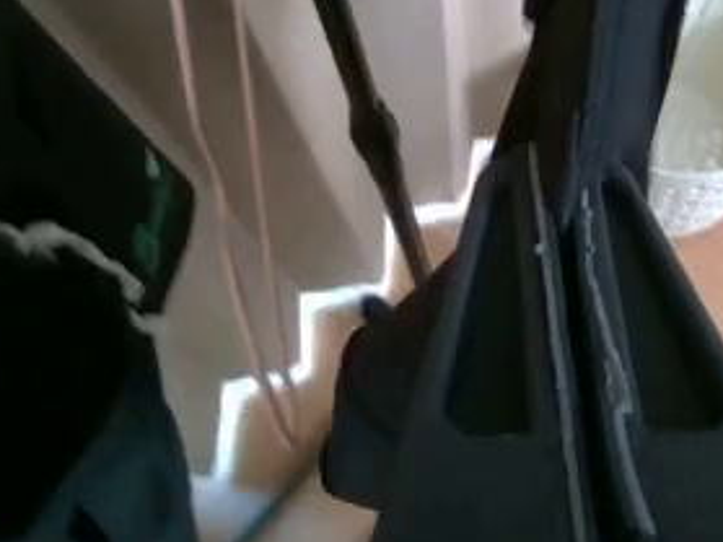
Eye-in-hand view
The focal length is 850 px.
[request] distance the point at [317, 211] and the point at [317, 164]
Give it in inches.
[reply] 4.7 inches.
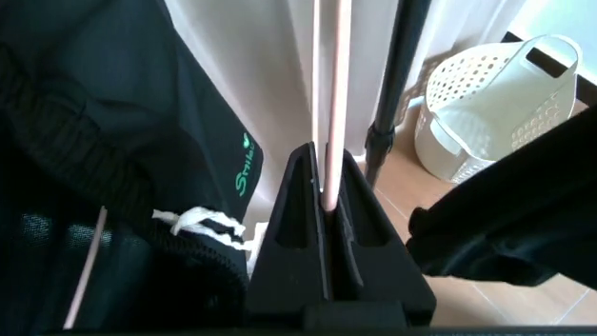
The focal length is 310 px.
[request] distance the point at [490, 305] and the point at [502, 316]
Give it in inches.
[reply] 1.6 inches.
